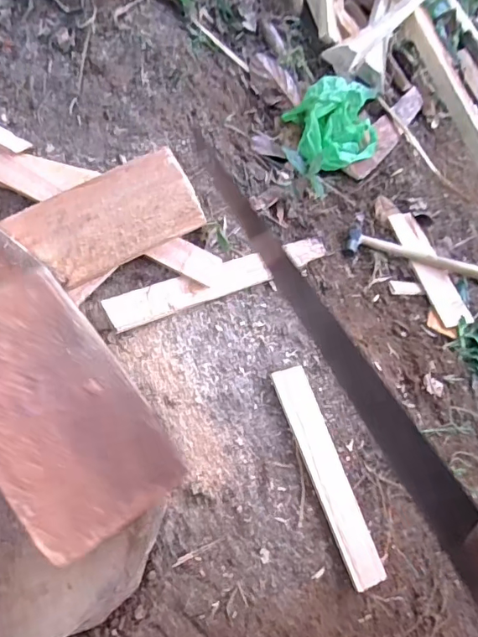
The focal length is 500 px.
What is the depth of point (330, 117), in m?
0.77
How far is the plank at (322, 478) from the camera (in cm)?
55.2
